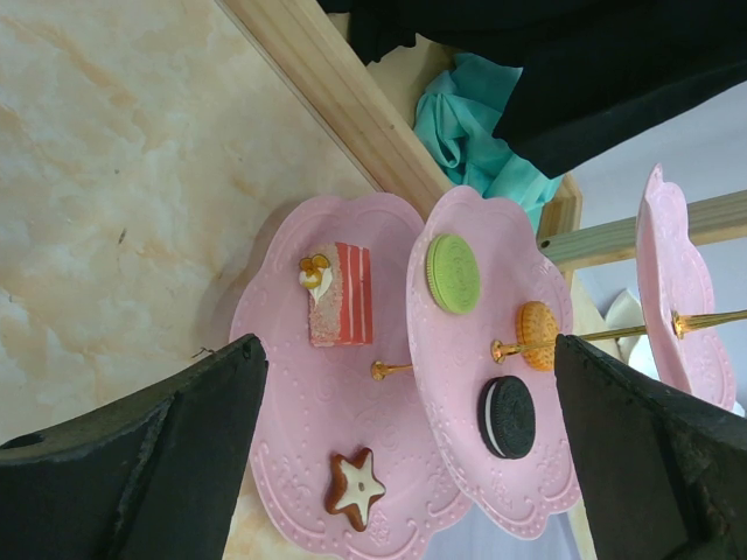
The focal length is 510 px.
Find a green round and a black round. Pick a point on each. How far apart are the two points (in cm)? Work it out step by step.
Green round: at (453, 273), depth ≈ 27.6 cm
Black round: at (507, 417), depth ≈ 28.2 cm
Gap across the image ≈ 8.6 cm
Depth gap = 28.2 - 27.6 = 0.6 cm
Total distance = sqrt(gap across the image^2 + depth gap^2) = sqrt(8.6^2 + 0.6^2) = 8.6 cm
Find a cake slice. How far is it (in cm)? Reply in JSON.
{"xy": [340, 294], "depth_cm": 31.5}
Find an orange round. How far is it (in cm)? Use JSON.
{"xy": [537, 330], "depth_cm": 33.5}
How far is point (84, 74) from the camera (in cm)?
25.2
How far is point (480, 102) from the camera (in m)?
0.469
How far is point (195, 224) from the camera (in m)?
0.283
